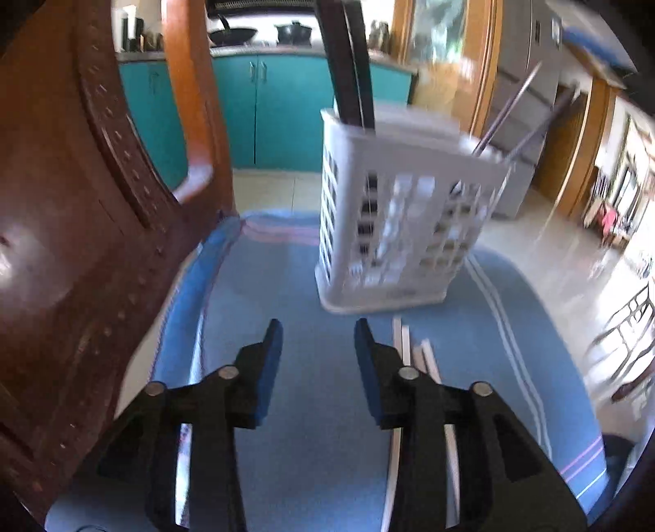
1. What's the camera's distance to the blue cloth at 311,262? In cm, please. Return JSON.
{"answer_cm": 27}
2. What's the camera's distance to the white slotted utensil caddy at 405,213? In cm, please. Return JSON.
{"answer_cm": 16}
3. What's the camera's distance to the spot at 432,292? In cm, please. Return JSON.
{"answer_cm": 24}
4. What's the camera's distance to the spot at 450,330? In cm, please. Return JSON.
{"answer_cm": 22}
